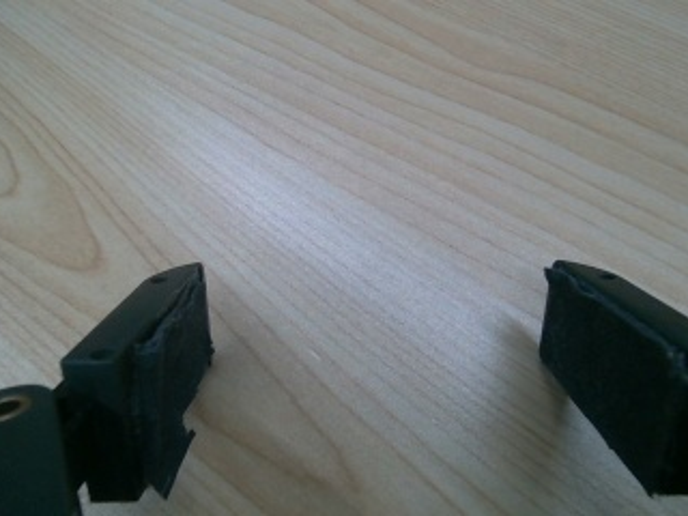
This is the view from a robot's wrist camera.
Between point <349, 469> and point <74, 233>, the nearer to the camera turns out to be point <349, 469>.
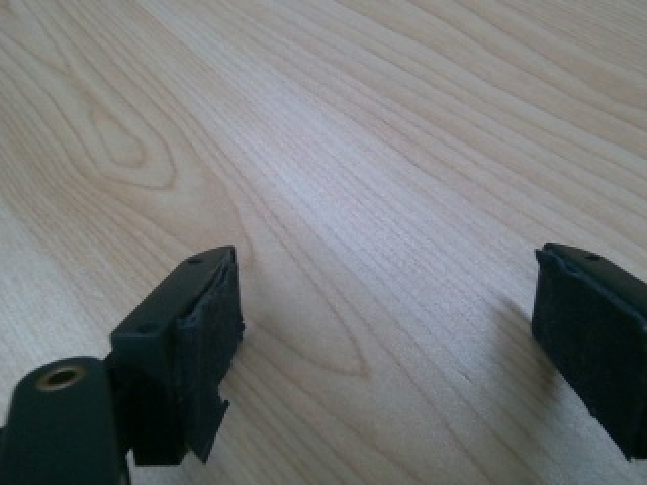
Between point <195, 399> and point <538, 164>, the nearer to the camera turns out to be point <195, 399>.
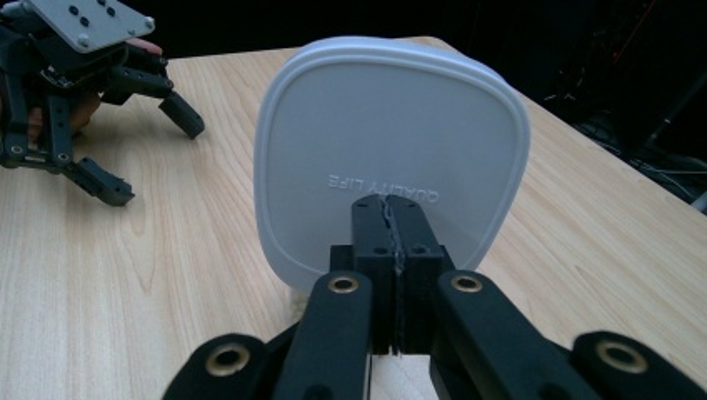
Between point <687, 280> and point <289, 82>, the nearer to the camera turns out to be point <289, 82>.
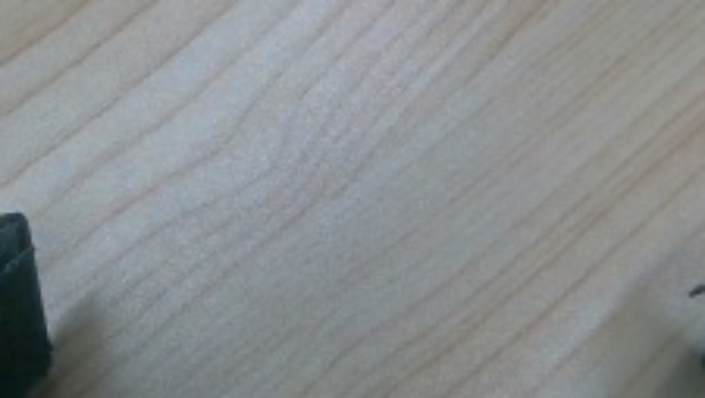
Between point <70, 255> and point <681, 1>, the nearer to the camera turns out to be point <70, 255>.
